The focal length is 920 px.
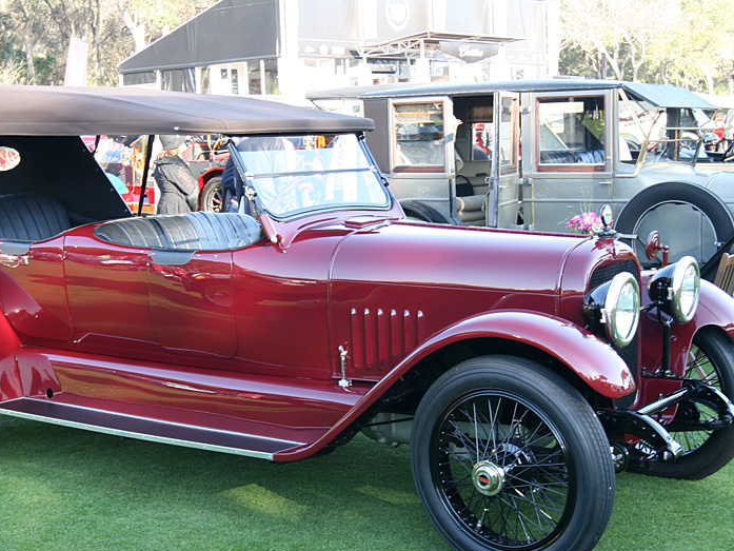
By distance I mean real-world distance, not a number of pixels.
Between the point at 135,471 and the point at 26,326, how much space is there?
3.02 ft

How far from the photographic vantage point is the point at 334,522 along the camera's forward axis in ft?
12.4

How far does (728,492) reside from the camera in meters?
4.01

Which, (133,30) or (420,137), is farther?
(133,30)

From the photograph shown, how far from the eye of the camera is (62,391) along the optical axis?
172 inches

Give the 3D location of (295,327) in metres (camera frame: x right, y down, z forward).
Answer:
(-0.30, 0.22, 3.86)

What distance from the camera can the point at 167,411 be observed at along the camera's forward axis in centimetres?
405

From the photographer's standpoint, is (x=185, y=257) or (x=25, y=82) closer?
(x=185, y=257)

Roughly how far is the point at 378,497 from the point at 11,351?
1.96 m

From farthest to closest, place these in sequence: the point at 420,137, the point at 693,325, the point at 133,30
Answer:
the point at 133,30 > the point at 420,137 > the point at 693,325

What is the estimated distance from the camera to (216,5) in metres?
26.6

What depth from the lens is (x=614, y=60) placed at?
46917 millimetres

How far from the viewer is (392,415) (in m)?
3.95

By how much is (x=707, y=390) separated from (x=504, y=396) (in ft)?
3.16

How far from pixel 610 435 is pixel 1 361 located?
285 centimetres

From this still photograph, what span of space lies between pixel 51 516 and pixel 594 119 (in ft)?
18.5

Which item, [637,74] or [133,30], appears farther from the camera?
[637,74]

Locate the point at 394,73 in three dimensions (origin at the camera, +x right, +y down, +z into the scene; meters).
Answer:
(0.57, -4.24, 19.50)

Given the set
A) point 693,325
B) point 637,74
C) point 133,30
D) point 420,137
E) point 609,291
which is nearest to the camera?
point 609,291

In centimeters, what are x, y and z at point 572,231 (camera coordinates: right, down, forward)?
(168, -36, 759)

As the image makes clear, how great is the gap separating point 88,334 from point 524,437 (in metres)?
2.22

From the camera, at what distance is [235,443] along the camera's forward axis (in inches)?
146

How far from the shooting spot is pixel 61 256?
14.5 feet
